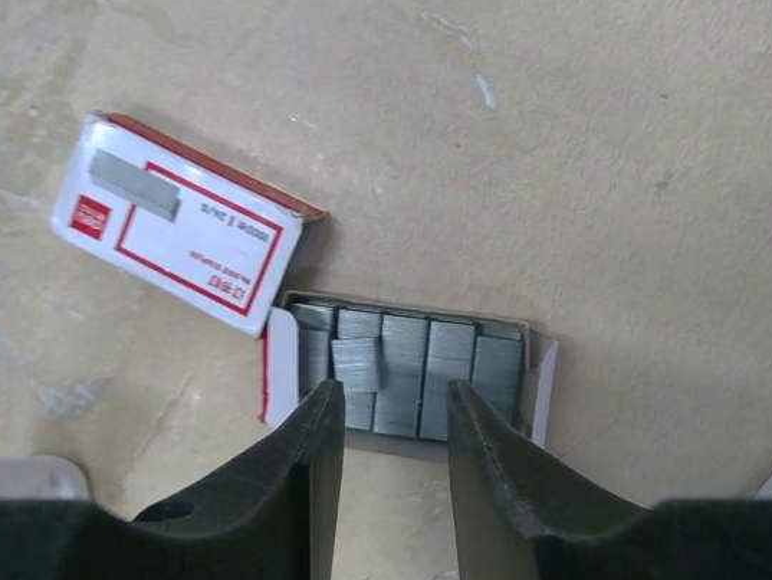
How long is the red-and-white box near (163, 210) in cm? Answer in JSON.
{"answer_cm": 6.7}
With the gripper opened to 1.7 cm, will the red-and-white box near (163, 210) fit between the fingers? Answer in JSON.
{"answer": false}
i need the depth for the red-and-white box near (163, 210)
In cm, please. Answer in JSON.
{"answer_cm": 17.0}
